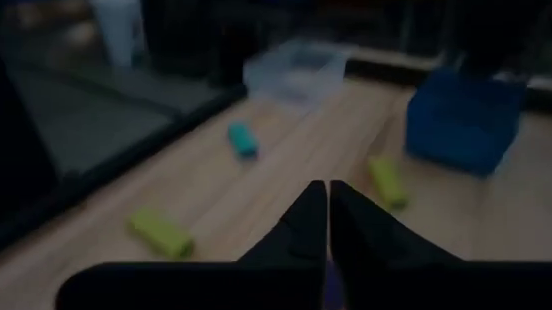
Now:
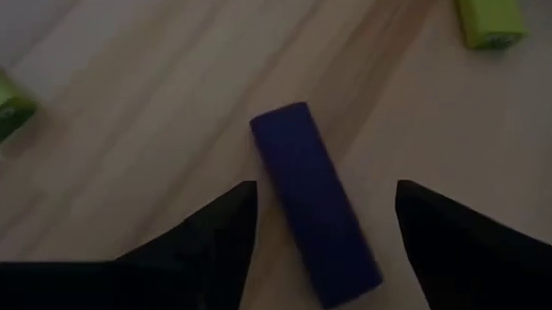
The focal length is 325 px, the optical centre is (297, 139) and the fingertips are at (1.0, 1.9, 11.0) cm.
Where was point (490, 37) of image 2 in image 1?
[391, 202]
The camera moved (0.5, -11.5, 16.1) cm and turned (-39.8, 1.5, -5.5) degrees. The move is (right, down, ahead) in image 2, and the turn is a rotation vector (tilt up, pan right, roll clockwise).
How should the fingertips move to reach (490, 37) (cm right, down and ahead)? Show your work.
Match in image 1: (391, 202)
Lens distortion: small
With the camera's turn undone = (391, 202) rotated by (39.8, -1.5, 5.5) degrees = (396, -29)
Parallax in x = 396 - 490 = -94 px
Pixels from centre = 396 - 297 = 99 px
Depth = (focal length * move right - pixels from centre * move ahead) / parallax = (325 * 0.5 - 99 * 16.1) / (-94) = (162.5 - 1593.9) / (-94) = -1431.4 / (-94) = 15.2 cm
Right of the camera ≈ 9.2 cm
Down from the camera ≈ -4.9 cm
From the fingertips = (right, down, depth) - fingertips = (9.2, -4.9, 15.2) - (1.0, 1.9, 11.0) = (8.2, -6.8, 4.2) cm
Is that point where the fingertips would close? no
